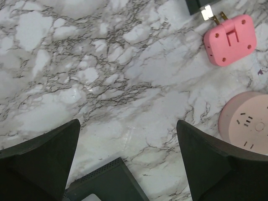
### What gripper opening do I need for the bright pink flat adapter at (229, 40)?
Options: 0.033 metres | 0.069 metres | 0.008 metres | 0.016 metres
0.069 metres

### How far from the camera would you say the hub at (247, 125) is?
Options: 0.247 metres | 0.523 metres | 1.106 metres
0.247 metres

